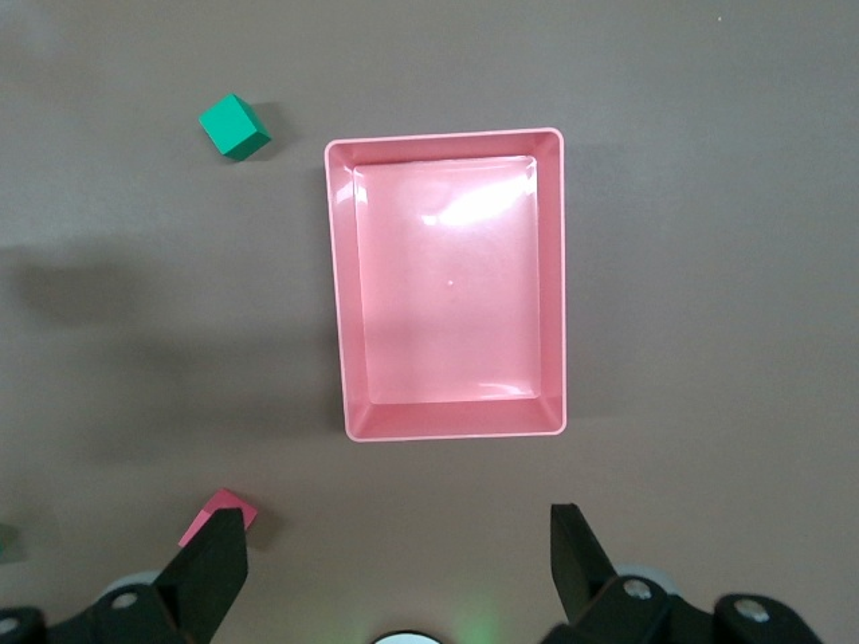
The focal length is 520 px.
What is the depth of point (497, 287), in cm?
63.8
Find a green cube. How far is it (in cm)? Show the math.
Location: (231, 121)
Edges: (213, 142), (254, 114)
Size in pixels = sqrt((254 - 213)^2 + (142 - 114)^2) = 50 px
Real size ≈ 5.5 cm
Depth = focal length * real size / size in pixels = 520 * 5.5 / 50 = 57.2 cm
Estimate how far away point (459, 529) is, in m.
0.69
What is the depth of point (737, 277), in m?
0.62
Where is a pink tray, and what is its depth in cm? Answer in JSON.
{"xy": [448, 220], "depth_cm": 62.7}
